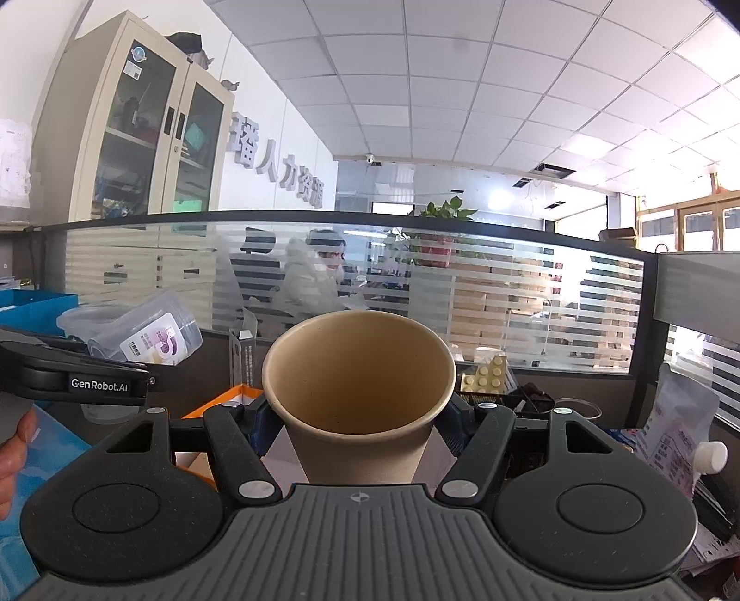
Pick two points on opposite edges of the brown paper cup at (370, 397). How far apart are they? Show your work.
Physical size ≈ 5.6 cm
Edges: (266, 397), (450, 397)
Apparent size = 450 - 266 = 184 px
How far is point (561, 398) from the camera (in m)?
0.475
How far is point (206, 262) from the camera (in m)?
0.575
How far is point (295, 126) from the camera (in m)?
3.225
